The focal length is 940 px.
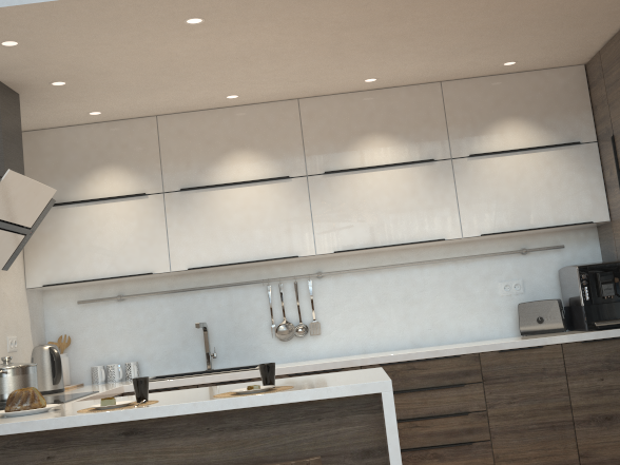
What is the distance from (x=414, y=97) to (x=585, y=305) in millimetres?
1541

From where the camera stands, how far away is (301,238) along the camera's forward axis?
5504 mm

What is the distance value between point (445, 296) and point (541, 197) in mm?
844

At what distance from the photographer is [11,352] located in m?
5.19

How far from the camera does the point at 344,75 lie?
516cm

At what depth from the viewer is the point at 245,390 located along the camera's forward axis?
11.6 feet

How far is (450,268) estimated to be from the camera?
18.9 ft

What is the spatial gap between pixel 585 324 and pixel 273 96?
2191 mm

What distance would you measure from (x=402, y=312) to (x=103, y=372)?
1.84m

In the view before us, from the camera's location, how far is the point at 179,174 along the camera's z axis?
556cm

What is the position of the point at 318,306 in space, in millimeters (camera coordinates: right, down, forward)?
(55, 450, 5783)

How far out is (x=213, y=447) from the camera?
358 centimetres

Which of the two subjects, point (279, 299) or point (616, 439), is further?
point (279, 299)

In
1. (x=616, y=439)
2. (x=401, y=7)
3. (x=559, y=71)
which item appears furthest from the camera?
(x=559, y=71)

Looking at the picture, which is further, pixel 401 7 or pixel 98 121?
pixel 98 121

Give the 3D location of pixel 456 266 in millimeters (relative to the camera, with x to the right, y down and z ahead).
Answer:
(896, 205, 5775)

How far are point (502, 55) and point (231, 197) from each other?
5.78ft

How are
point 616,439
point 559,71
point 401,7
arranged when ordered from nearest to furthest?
point 401,7
point 616,439
point 559,71

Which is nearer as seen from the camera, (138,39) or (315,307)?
(138,39)

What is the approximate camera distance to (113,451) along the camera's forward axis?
3590 mm

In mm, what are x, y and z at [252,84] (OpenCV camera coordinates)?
(-318, -817, 5133)

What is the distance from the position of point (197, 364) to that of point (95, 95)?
70.7 inches

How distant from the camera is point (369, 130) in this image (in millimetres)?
5545
